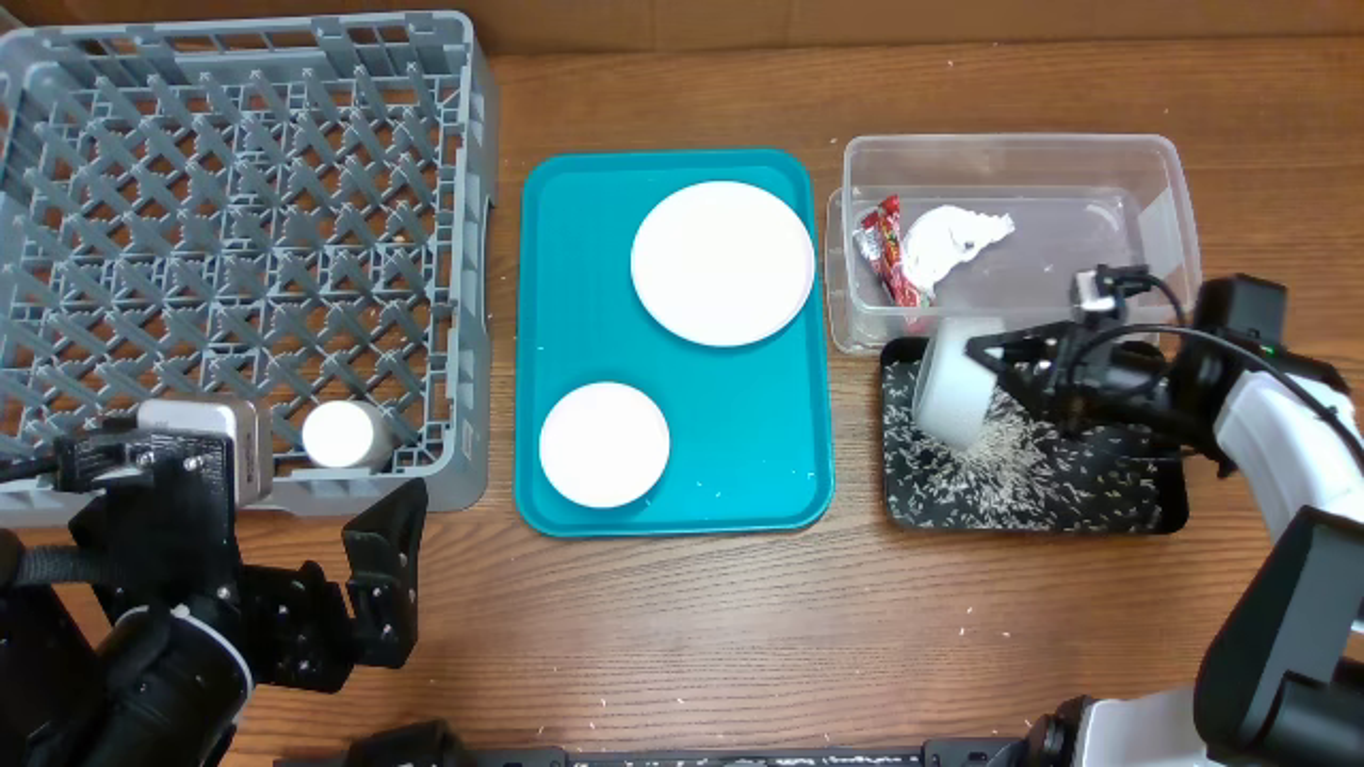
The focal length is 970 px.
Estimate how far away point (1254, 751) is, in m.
0.45
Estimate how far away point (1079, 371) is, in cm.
70.6
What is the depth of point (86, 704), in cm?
30.5
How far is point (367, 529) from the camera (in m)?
0.39
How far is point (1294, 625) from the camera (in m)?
0.44
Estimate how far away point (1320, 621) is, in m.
0.44
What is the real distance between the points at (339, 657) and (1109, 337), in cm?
56.5
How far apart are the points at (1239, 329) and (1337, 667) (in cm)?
31.8
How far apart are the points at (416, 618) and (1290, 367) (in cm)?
54.6
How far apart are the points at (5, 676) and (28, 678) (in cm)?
0.7
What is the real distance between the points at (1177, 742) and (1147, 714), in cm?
5.1
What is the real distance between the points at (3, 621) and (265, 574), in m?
0.10
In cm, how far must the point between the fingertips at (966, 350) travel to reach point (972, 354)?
0.9
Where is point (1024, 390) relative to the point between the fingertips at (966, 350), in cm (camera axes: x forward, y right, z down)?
-3.7, 3.3, 3.2
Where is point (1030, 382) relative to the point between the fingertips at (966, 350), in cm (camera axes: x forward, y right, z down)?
-4.1, 3.7, 2.6
